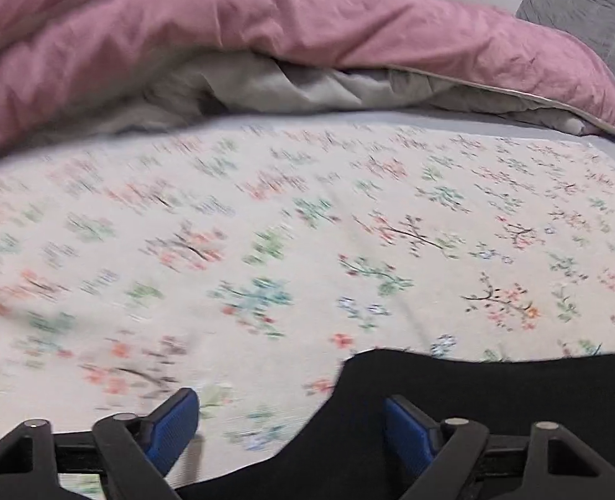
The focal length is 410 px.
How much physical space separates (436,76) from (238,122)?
11.12 inches

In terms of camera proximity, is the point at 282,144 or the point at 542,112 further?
the point at 542,112

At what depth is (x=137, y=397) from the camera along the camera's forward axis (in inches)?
6.38

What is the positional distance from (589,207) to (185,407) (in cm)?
46.3

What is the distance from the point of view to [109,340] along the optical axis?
0.188 metres

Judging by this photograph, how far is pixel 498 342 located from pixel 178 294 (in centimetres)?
17.9

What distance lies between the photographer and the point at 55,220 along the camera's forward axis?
11.02 inches

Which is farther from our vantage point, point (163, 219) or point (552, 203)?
point (552, 203)

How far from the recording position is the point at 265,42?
0.442m

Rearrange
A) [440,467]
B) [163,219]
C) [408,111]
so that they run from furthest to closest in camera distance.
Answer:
[408,111] → [163,219] → [440,467]

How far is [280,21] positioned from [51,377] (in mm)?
445

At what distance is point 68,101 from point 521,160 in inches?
21.92

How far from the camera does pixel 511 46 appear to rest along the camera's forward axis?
55.0 centimetres

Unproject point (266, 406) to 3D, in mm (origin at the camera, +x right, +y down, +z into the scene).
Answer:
(-17, 66, 165)

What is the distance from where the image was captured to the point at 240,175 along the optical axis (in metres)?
0.347

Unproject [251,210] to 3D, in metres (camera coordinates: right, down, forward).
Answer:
(-0.041, -0.030, 0.301)

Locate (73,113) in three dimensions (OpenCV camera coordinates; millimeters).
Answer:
(-275, -173, 417)

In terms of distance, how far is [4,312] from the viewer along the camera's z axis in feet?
0.646

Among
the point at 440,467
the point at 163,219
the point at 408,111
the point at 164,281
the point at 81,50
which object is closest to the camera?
the point at 440,467

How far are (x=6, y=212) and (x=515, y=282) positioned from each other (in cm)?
40.7

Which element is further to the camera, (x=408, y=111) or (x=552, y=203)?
(x=408, y=111)

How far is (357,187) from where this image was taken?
34.5cm

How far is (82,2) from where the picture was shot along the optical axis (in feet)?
1.227
